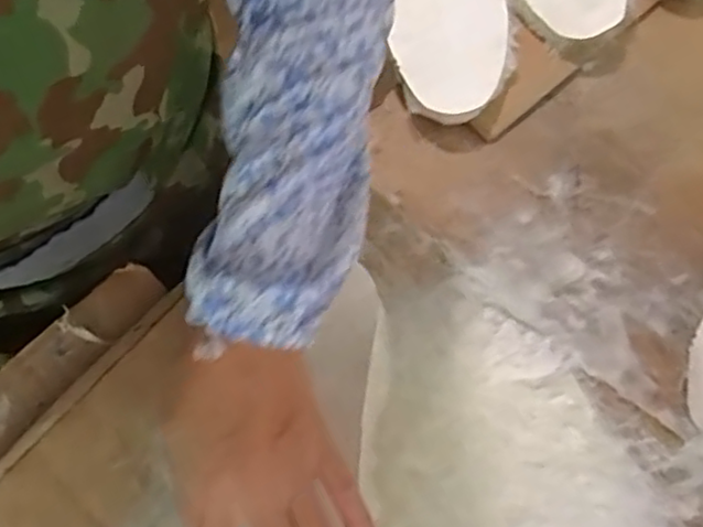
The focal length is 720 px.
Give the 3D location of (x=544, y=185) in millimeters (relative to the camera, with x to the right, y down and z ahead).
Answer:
(138, -60, 529)

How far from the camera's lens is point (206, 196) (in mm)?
512

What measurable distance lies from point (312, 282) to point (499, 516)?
0.635 feet

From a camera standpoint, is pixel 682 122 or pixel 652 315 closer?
pixel 652 315

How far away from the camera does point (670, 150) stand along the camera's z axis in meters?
0.555

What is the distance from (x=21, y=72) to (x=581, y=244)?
401mm

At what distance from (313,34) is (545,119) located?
0.277 meters

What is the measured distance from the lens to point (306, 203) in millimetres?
338

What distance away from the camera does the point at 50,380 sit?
45.0cm

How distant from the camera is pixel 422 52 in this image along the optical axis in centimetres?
52.6

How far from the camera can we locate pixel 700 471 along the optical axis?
0.433m

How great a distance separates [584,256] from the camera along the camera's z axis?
20.50 inches

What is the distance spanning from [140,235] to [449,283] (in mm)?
217

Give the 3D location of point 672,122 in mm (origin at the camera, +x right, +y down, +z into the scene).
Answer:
(246, -113, 566)

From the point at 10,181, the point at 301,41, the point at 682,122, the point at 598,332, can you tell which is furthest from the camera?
the point at 682,122

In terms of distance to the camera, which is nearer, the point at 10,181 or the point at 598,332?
the point at 10,181

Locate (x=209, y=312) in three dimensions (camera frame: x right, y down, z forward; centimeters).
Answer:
(-6.5, 2.0, 32.3)

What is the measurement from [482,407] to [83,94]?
29.8cm

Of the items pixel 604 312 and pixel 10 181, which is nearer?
pixel 10 181

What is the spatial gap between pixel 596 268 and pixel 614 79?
0.163m

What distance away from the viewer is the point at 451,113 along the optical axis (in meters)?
0.515

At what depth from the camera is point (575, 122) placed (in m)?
0.550

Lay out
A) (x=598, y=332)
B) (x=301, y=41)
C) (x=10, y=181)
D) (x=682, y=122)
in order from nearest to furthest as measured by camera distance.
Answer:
(x=10, y=181) < (x=301, y=41) < (x=598, y=332) < (x=682, y=122)
